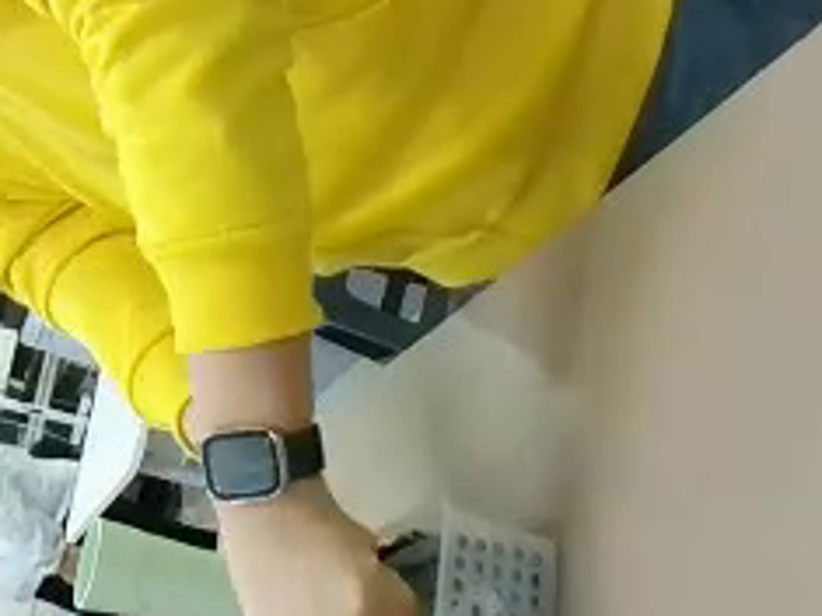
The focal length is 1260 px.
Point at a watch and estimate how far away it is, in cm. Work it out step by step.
Position in the image: (250, 463)
Edge pixels: (205, 468), (323, 463)
Size in the image = √((323 − 205)² + (468 − 463)²) = 118 px
True size ≈ 6.0 cm
Distance from the camera = focal length × true size / size in the image = 1260 × 6.0 / 118 = 64.1 cm
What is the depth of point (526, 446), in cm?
74.4
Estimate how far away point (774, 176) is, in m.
0.576
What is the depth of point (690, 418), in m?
0.590
